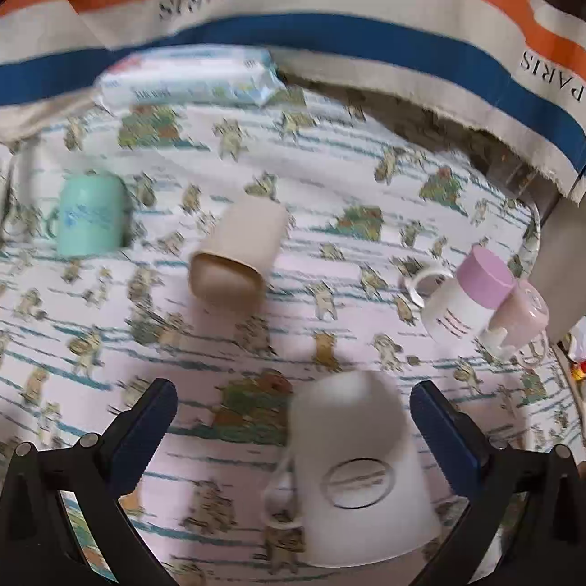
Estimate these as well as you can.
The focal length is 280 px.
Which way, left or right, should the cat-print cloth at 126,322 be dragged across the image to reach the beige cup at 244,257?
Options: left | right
right
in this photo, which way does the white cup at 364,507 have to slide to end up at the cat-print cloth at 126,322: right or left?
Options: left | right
left
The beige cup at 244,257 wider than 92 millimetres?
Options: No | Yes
No
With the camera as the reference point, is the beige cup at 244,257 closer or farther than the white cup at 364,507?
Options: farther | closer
farther
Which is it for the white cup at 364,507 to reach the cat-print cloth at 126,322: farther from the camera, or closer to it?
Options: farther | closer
farther
